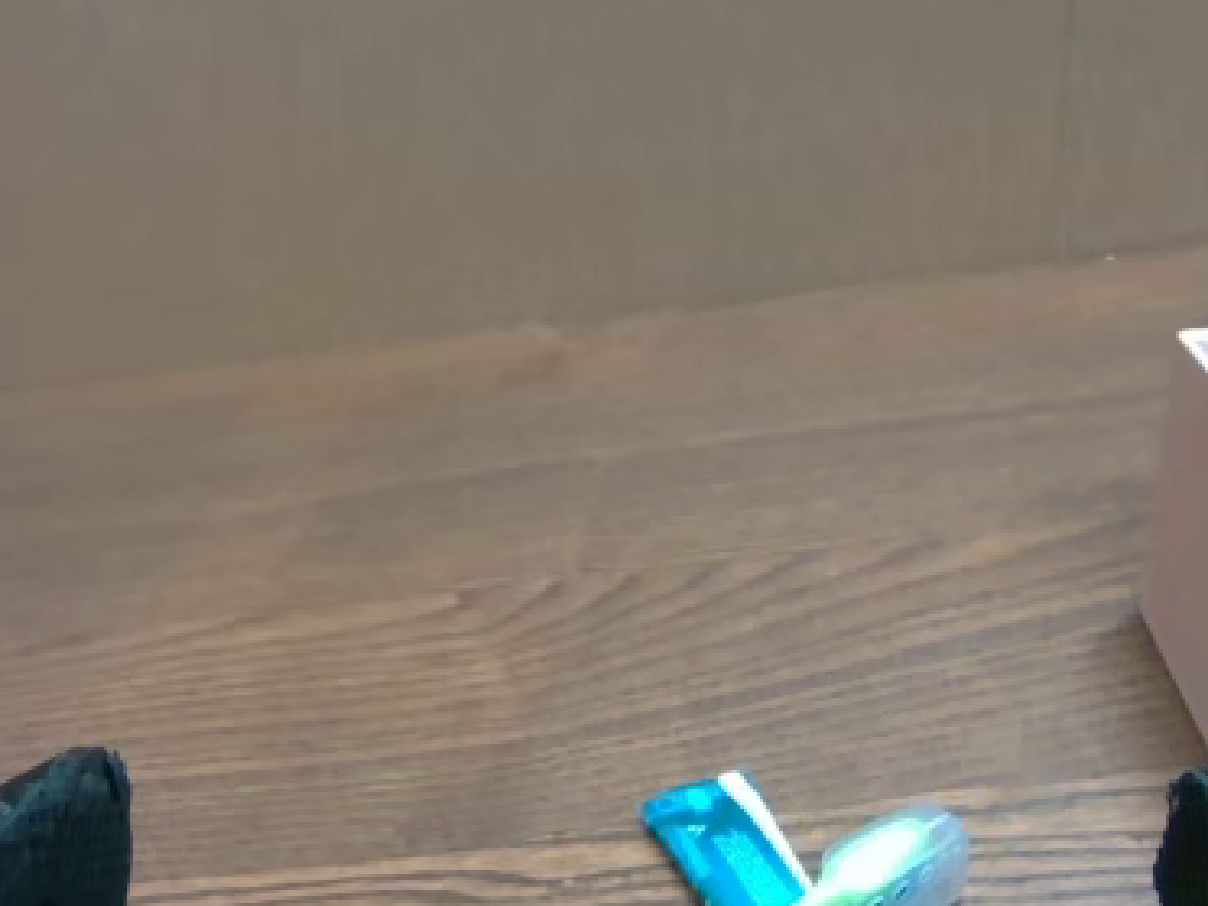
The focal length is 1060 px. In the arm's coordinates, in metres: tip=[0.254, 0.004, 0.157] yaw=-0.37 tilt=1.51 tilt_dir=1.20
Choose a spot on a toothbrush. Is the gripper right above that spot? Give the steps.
Toothbrush: at (891, 881)
Spot straight below the gripper: below the picture
Gap right in the picture ≈ 0.043 m
Gap up in the picture ≈ 0.101 m
Picture right, in the arm's axes = (cos(yaw), sin(yaw)) = (cos(-0.37), sin(-0.37)) = (0.932, -0.362)
Picture up, in the arm's axes = (-sin(yaw), cos(yaw)) = (0.362, 0.932)
Move = gap right * picture right + gap up * picture up = 0.043 * (0.932, -0.362) + 0.101 * (0.362, 0.932) = (0.077, 0.079) m
Goal = tip + move = (0.254, 0.004) + (0.077, 0.079) = (0.331, 0.083) m
Distance to move = sqrt(0.077^2 + 0.079^2) = 0.110 m
Lined up (within 0.02 m)? 0.110 >= 0.02, so no
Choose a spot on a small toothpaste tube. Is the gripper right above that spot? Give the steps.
Small toothpaste tube: at (709, 823)
Spot straight below the gripper: below the picture
Gap right in the picture ≈ 0.000 m
Gap up in the picture ≈ 0.130 m
Picture right, in the arm's axes = (cos(yaw), sin(yaw)) = (cos(-0.37), sin(-0.37)) = (0.932, -0.362)
Picture up, in the arm's axes = (-sin(yaw), cos(yaw)) = (0.362, 0.932)
Move = gap right * picture right + gap up * picture up = 0.000 * (0.932, -0.362) + 0.130 * (0.362, 0.932) = (0.047, 0.121) m
Goal = tip + move = (0.254, 0.004) + (0.047, 0.121) = (0.301, 0.125) m
Distance to move = sqrt(0.047^2 + 0.121^2) = 0.130 m
Lined up (within 0.02 m)? 0.130 >= 0.02, so no
